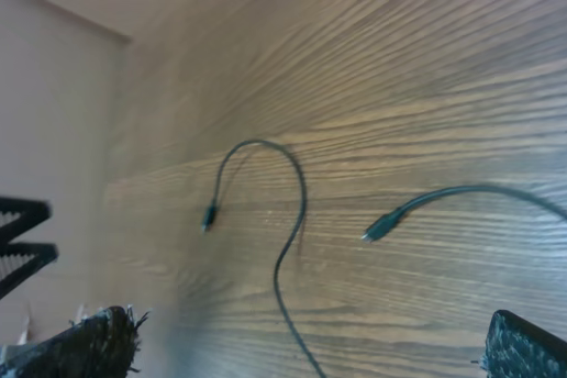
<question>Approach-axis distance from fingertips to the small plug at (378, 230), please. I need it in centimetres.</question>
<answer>16.6</answer>
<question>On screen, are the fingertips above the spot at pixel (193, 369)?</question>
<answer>yes</answer>
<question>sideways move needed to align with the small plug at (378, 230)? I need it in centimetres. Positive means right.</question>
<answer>4.7</answer>
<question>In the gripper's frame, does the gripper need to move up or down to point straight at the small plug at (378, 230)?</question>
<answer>down</answer>
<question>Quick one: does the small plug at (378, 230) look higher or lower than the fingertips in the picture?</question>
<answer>higher</answer>
